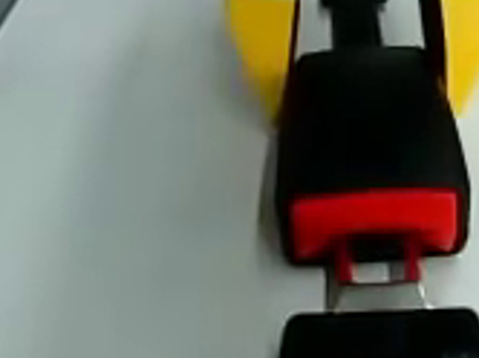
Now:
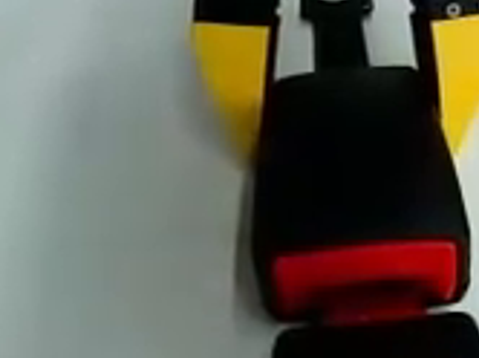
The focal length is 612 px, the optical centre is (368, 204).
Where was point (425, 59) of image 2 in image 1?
[433, 32]
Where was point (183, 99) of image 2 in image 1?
[210, 76]
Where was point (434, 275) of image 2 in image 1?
[436, 225]
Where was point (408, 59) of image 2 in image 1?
[417, 38]
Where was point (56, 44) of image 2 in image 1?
[89, 31]
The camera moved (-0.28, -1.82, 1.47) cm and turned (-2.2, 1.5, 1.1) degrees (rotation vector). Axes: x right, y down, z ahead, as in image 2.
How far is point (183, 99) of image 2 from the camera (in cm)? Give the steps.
Match in image 1: (210, 76)
Lens distortion: too large to triangulate
Depth ~ 20.8 cm
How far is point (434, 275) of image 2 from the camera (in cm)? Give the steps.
Match in image 1: (436, 225)
Lens distortion: small
Corrected for the turn = (436, 225) rotated by (2.2, -1.5, -1.1) degrees = (420, 200)
Parallax in y = 200 - 275 = -75 px
Pixels from centre = 200 - 204 = -4 px
Depth = (focal length * move down - pixels from centre * move ahead) / parallax = (612 * (-1.82) - (-4) * 1.47) / (-75) = (-1113.84 - (-5.88)) / (-75) = -1107.96 / (-75) = 14.8 cm
